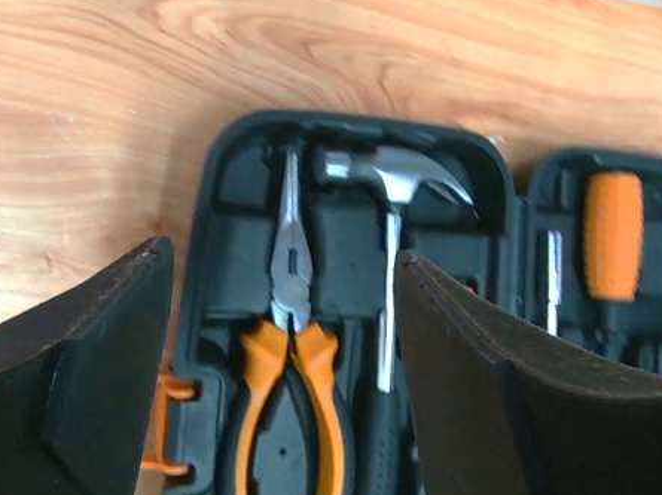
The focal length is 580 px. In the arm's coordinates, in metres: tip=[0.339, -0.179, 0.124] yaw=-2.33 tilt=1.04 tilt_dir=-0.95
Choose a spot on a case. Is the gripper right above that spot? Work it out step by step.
Case: pixel (223, 161)
Spot straight below the gripper: (220, 261)
Gap right in the image ≈ 0.000 m
Gap up in the image ≈ 0.040 m
Image right, in the arm's axes = (cos(yaw), sin(yaw)) = (cos(-2.33), sin(-2.33)) = (-0.688, -0.725)
Image up, in the arm's axes = (-sin(yaw), cos(yaw)) = (0.725, -0.688)
Move = gap right * image right + gap up * image up = 0.000 * (-0.688, -0.725) + 0.040 * (0.725, -0.688) = (0.029, -0.028) m
New position = tip + move = (0.339, -0.179) + (0.029, -0.028) = (0.368, -0.207) m
Distance to move = sqrt(0.029^2 + (-0.028)^2) = 0.040 m
Lined up (within 0.02 m)? 0.040 >= 0.02, so no
